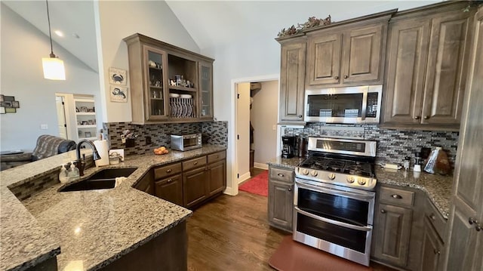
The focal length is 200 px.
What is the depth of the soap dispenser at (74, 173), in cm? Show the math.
Endpoints: (72, 163), (72, 180)
Real size: about 15.7 cm
Size in pixels = 180 - 163 = 17 px
Distance = focal length * real size / size in pixels = 200 * 15.7 / 17 = 184.7 cm
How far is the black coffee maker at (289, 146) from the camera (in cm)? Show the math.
Endpoints: (288, 135), (288, 158)
Real size: about 32.0 cm
Size in pixels = 158 - 135 = 23 px
Distance = focal length * real size / size in pixels = 200 * 32.0 / 23 = 278.3 cm
